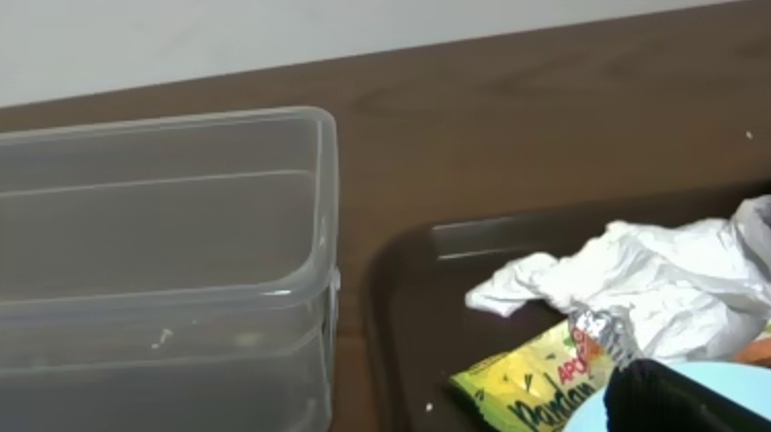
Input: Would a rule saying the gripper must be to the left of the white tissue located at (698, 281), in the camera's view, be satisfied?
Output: yes
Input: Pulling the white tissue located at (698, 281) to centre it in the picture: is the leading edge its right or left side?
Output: left
